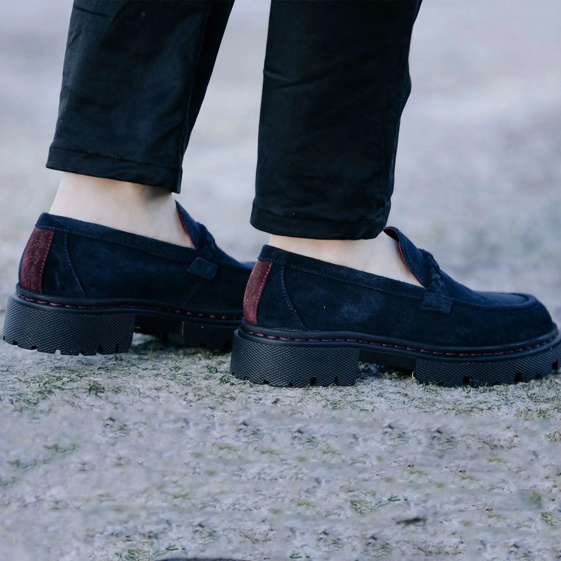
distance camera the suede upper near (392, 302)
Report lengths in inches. About 36.0 inches
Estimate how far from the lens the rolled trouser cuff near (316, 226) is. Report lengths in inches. About 33.6 inches
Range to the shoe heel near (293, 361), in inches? About 35.0 inches
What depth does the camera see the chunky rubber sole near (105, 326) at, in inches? About 36.0 inches
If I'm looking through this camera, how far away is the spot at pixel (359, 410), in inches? About 33.8 inches
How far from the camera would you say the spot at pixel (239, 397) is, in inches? About 34.1 inches
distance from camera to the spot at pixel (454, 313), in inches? About 36.8 inches
